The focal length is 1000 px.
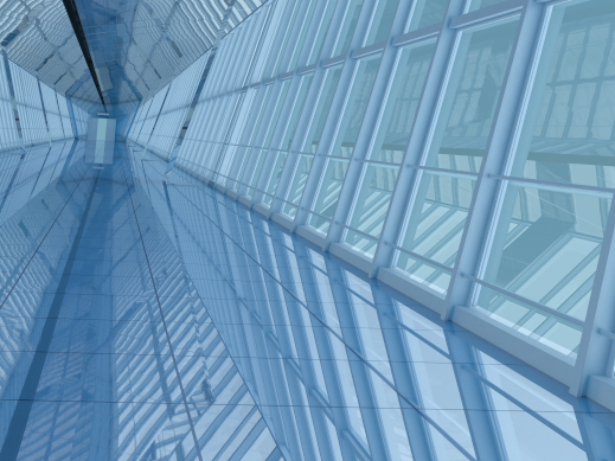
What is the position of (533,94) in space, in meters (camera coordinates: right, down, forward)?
(6.58, -3.79, 30.05)

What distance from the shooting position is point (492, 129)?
24.3 feet

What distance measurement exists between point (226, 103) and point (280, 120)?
6.51 metres

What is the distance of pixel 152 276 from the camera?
8.64m

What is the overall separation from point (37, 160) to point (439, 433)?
31.5m

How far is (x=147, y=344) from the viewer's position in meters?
6.01

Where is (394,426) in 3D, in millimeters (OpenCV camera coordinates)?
(347, 740, 4711)

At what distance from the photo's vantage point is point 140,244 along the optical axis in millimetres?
10906

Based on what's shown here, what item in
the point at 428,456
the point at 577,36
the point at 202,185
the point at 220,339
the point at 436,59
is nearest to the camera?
the point at 428,456

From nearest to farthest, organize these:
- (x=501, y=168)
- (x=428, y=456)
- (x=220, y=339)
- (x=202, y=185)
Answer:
1. (x=428, y=456)
2. (x=220, y=339)
3. (x=501, y=168)
4. (x=202, y=185)

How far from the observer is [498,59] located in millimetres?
28798

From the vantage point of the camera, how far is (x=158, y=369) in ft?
17.8

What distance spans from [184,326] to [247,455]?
2493 millimetres

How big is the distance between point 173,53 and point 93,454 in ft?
123

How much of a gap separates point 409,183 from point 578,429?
4696mm

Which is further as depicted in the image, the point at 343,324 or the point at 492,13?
the point at 492,13

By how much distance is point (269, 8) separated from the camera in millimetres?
23476

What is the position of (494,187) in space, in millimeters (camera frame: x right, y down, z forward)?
(1304, -299, 7440)

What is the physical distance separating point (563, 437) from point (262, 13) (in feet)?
64.5

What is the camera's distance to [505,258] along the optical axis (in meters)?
29.1

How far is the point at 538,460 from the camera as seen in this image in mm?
4374

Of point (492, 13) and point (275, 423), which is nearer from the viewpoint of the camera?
point (275, 423)

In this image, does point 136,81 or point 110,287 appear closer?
point 110,287
